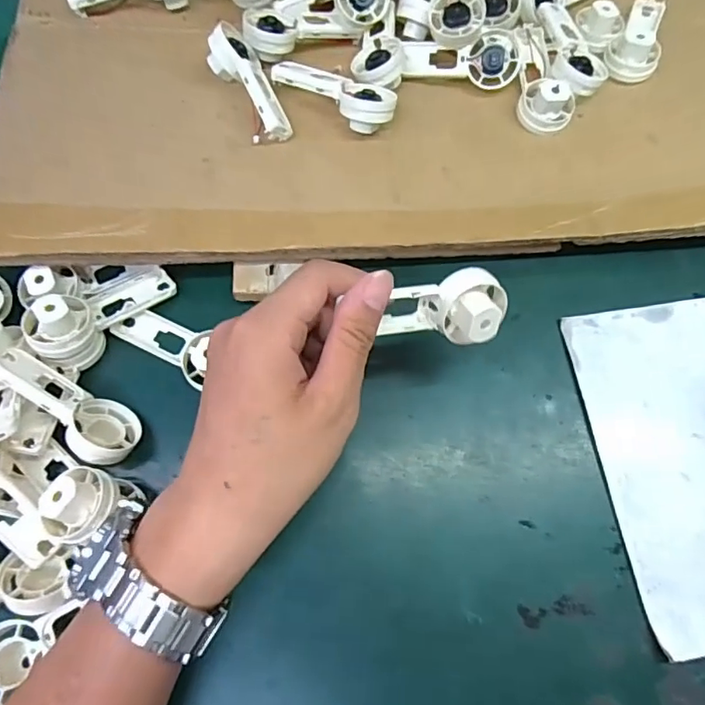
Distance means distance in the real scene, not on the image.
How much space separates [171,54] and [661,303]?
15.83 inches

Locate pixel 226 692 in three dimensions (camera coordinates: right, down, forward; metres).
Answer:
(-0.070, 0.189, 0.307)

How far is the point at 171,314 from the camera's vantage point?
14.57 inches

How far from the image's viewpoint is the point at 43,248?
32.8 centimetres

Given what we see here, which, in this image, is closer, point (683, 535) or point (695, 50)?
point (683, 535)

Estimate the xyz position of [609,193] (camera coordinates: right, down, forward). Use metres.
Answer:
(0.181, -0.112, 0.380)

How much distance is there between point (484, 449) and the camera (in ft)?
1.143

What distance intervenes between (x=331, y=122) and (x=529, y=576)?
1.077 feet

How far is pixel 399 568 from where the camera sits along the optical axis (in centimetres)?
32.7

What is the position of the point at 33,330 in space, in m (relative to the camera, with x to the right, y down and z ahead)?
(-0.195, -0.014, 0.331)

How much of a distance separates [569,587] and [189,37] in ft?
1.531

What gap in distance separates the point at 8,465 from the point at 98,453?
0.060 meters

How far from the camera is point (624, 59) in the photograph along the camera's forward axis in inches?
16.17

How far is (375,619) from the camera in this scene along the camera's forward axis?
320mm

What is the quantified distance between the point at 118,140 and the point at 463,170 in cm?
24.0

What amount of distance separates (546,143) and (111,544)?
1.238ft

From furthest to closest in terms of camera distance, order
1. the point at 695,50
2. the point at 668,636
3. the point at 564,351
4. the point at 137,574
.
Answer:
the point at 695,50
the point at 564,351
the point at 668,636
the point at 137,574

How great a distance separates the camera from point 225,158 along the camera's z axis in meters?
0.373

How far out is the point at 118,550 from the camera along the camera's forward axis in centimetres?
23.6

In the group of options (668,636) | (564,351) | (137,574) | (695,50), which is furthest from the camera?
(695,50)

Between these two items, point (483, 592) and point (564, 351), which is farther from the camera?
point (564, 351)

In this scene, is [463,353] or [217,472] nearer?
[217,472]

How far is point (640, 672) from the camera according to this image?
0.310 meters
